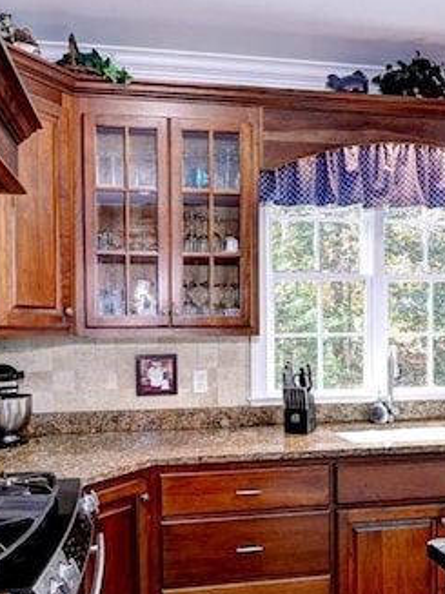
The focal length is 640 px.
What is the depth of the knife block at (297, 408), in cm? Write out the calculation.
Edge pixels: (299, 387), (299, 434)
True span ~ 21.2 cm
Span in the image = 434 - 387 = 47 px
Depth = focal length * true span / span in the image = 640 * 21.2 / 47 = 288.7 cm
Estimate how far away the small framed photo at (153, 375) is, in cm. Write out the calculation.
Edge pixels: (135, 375), (177, 375)
True span ~ 20.0 cm
Span in the image = 177 - 135 = 42 px
Depth = focal length * true span / span in the image = 640 * 20.0 / 42 = 304.8 cm
